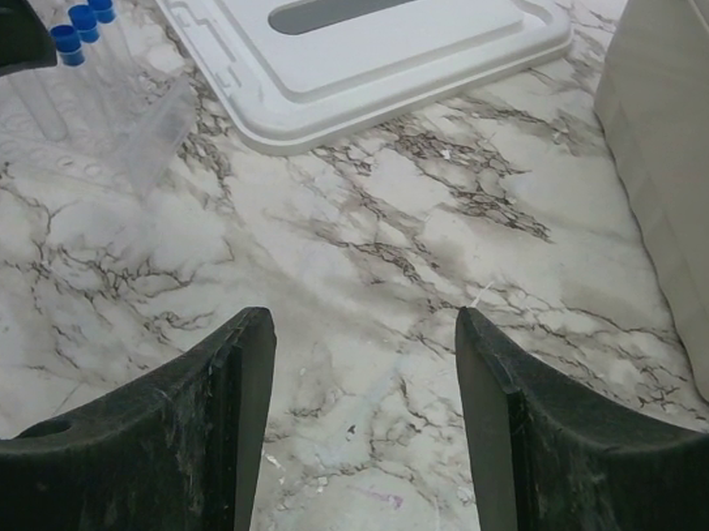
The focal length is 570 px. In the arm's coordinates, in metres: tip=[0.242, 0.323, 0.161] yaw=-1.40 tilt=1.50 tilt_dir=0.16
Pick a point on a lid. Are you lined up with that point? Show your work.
Lid: pixel (340, 26)
Spot straight below the gripper: (347, 471)
Error right in the image ≈ -0.016 m
Error up in the image ≈ 0.315 m
Image right, in the arm's axes = (cos(yaw), sin(yaw)) = (cos(-1.40), sin(-1.40)) = (0.170, -0.985)
Image up, in the arm's axes = (-sin(yaw), cos(yaw)) = (0.985, 0.170)
Move = error right · image right + error up · image up = -0.016 · (0.170, -0.985) + 0.315 · (0.985, 0.170) = (0.308, 0.069) m
Target = tip + move = (0.242, 0.323) + (0.308, 0.069) = (0.550, 0.392) m
Distance to move = √(0.308² + 0.069²) = 0.316 m
Lined up (within 0.02 m)? 0.316 ≥ 0.02, so no
